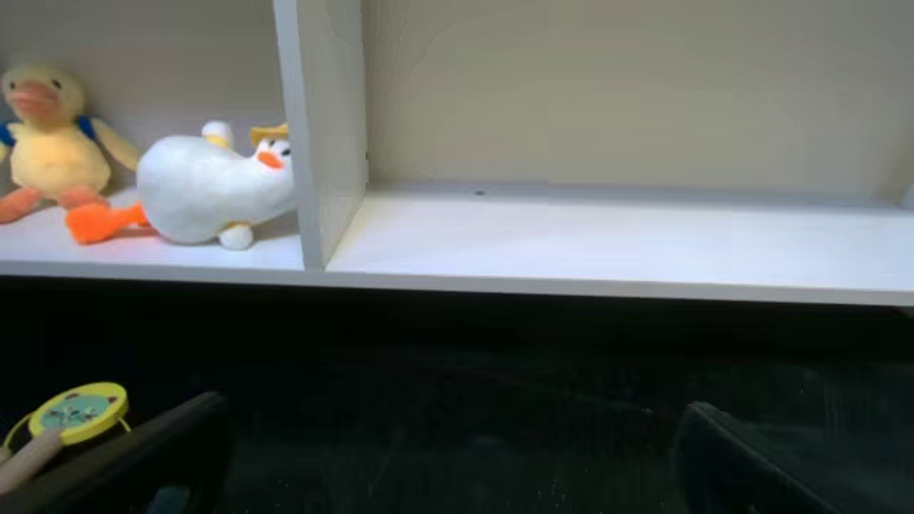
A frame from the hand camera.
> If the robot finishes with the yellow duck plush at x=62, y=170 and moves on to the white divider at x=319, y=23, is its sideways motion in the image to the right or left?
right
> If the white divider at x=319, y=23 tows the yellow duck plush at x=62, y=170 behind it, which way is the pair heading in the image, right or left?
right
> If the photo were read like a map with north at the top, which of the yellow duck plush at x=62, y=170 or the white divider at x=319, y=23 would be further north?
the white divider
